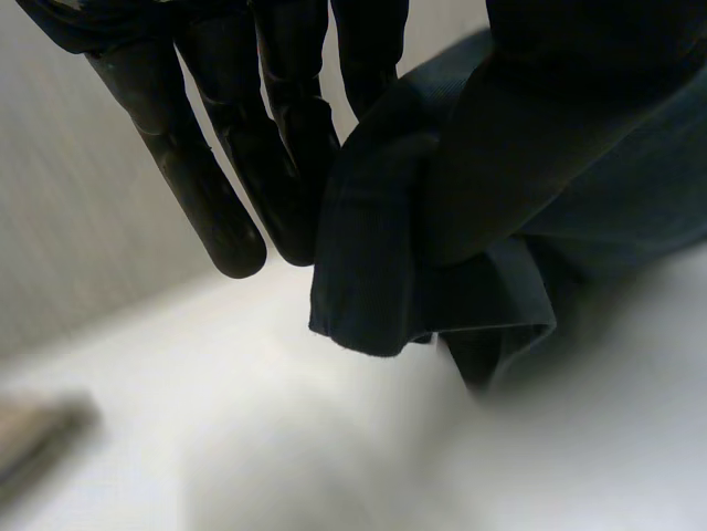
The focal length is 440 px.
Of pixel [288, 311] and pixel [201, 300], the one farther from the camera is pixel [201, 300].
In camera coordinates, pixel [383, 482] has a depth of 22 cm.
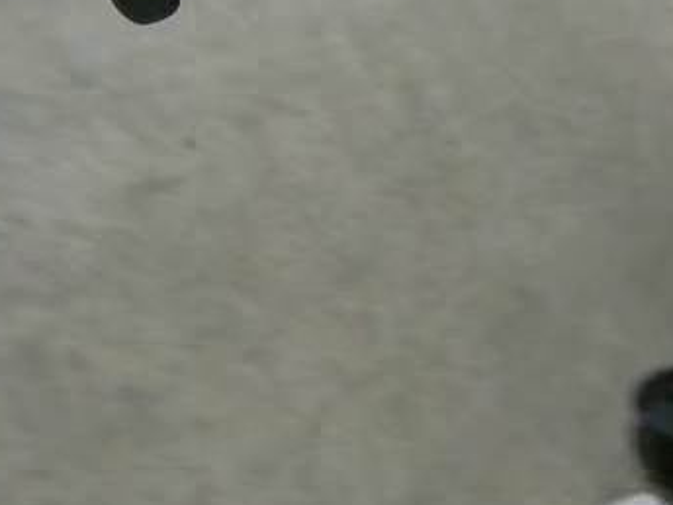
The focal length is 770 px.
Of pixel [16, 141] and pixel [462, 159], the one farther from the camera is pixel [462, 159].
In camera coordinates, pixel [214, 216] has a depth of 79 cm.
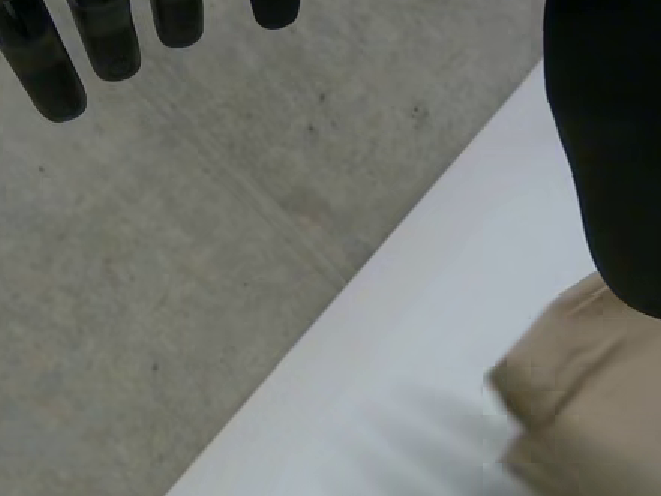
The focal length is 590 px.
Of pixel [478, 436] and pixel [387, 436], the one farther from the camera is pixel [387, 436].
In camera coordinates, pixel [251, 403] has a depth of 62 cm.
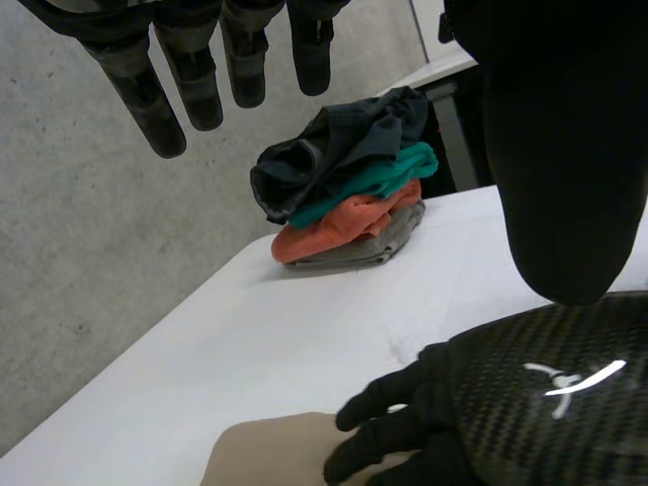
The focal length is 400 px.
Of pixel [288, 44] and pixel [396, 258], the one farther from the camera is pixel [288, 44].
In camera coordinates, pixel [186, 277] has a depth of 80 cm.
